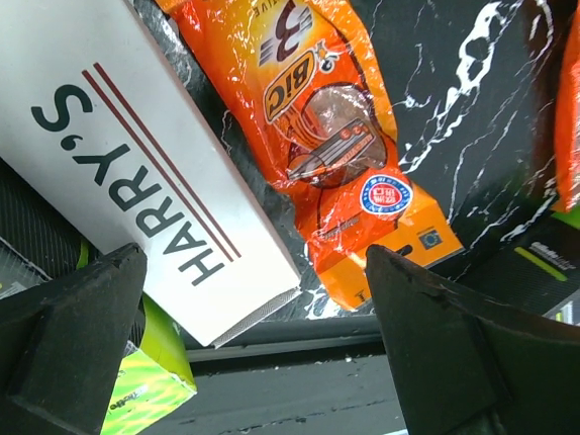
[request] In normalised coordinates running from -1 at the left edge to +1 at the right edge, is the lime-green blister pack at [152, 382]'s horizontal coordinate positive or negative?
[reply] negative
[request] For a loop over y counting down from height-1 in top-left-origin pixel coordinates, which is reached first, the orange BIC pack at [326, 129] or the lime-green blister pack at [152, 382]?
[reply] the lime-green blister pack
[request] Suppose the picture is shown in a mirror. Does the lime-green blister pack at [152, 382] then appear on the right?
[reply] yes
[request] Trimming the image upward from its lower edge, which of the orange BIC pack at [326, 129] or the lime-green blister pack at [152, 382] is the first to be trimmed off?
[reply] the lime-green blister pack
